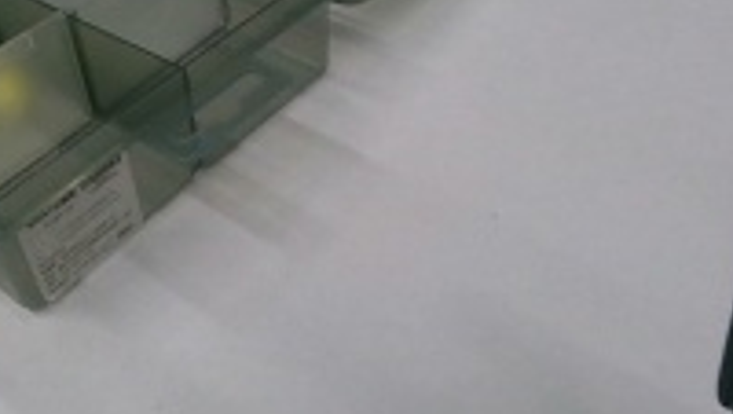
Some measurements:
Would you say the spot at (232, 287) lies more than 14 inches from where the camera is? Format: JSON
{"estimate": false}
What's the z-distance of the spot at (75, 196) from the camera, in inches? Round it. Format: JSON
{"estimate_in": 7}
Depth of the spot at (701, 338) from the viewer, in inches? Round it. Format: JSON
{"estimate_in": 8}
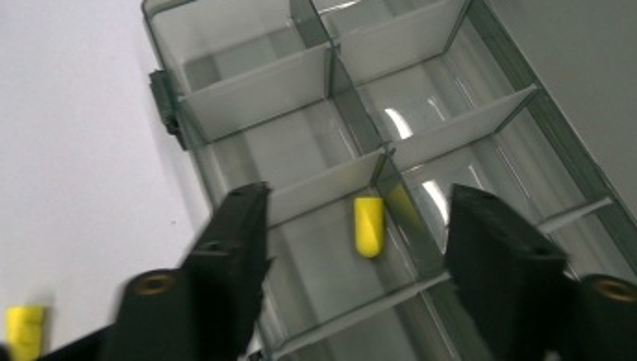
Would you say the box at (321, 258) lies more than 4 inches from where the camera is? Format: JSON
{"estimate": true}
What's the z-distance of the spot at (337, 119) from the camera, in inches? Round it. Format: JSON
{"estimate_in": 7}
Depth of the spot at (308, 200) from the viewer, in inches? Round it. Format: JSON
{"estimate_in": 6}
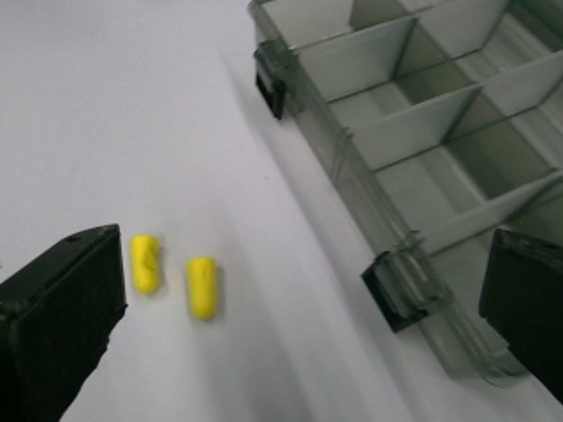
Would you say the box at (454, 150) lies more than 3 inches from where the camera is? Format: JSON
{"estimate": true}
What's the z-distance of the plugs at (146, 262) from the camera, in inches? Round it. Format: JSON
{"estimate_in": 6}
Depth of the spot at (393, 252) from the viewer, in inches? Round it. Format: JSON
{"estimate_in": 5}
